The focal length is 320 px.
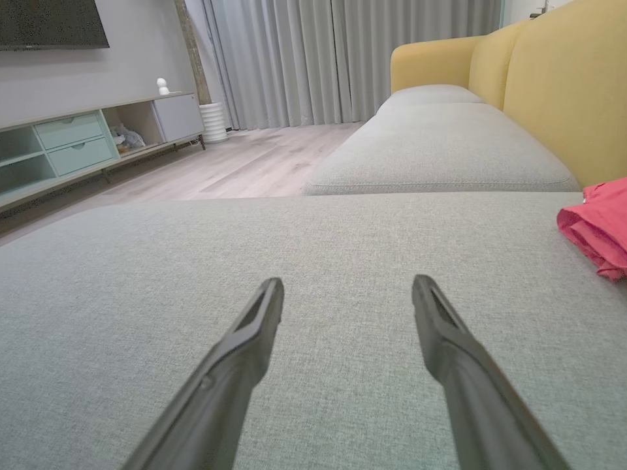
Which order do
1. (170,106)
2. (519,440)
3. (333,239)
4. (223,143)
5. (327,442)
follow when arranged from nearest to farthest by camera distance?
(519,440) → (327,442) → (333,239) → (170,106) → (223,143)

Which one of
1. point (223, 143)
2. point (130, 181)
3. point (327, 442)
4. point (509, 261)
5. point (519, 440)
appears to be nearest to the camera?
point (519, 440)

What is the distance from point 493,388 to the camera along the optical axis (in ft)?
0.20

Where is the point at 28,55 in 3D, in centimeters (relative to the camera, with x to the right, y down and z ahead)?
(-171.8, -108.1, 208.0)

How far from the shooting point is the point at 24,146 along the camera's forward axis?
1829mm

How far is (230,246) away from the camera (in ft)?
1.13

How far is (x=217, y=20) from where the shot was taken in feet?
12.11

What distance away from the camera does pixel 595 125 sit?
574 millimetres

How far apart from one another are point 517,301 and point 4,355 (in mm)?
394

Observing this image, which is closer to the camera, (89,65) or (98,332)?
(98,332)

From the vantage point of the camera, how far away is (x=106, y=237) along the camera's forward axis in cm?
43.3

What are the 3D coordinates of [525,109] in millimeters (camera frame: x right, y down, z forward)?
(707, -422, 1033)

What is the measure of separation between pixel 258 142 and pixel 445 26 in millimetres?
2100

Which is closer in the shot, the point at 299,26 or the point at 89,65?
the point at 89,65

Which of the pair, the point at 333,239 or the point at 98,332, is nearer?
the point at 98,332

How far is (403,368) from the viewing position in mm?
181

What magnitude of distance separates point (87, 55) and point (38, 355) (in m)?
2.93

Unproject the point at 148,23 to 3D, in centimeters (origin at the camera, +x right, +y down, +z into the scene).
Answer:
(-140.6, -181.3, 296.1)

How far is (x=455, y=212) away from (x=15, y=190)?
7.426ft

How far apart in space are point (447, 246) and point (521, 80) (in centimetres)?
118.9

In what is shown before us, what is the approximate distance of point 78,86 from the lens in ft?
7.80

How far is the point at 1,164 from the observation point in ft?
5.69

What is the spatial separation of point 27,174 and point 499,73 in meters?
2.47
